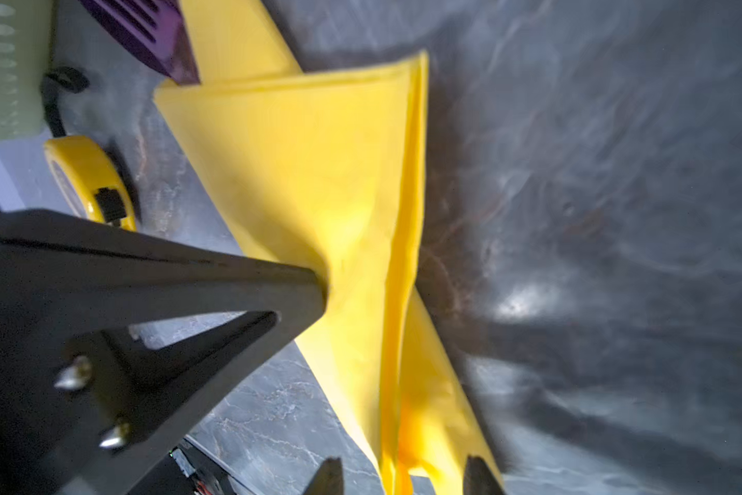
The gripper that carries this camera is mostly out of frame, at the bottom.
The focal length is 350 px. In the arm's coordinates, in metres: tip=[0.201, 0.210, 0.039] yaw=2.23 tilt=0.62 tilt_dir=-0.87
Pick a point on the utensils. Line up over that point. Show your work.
Utensils: pixel (136, 20)
Going straight down, the gripper lands at: (432, 426)
Error right in the picture ≈ -0.128 m
Error up in the picture ≈ 0.106 m
Picture right, in the arm's axes = (cos(yaw), sin(yaw)) = (cos(2.23), sin(2.23)) = (-0.612, 0.790)
Picture up, in the arm's axes = (-sin(yaw), cos(yaw)) = (-0.790, -0.612)
Move = error right × picture right + error up × picture up = -0.128 × (-0.612, 0.790) + 0.106 × (-0.790, -0.612) = (-0.005, -0.166) m
Goal = tip + move = (0.201, 0.210) + (-0.005, -0.166) = (0.196, 0.044) m
Length of the move = √((-0.005)² + (-0.166)²) = 0.166 m
Already lined up (within 0.02 m)? 0.166 ≥ 0.02, so no
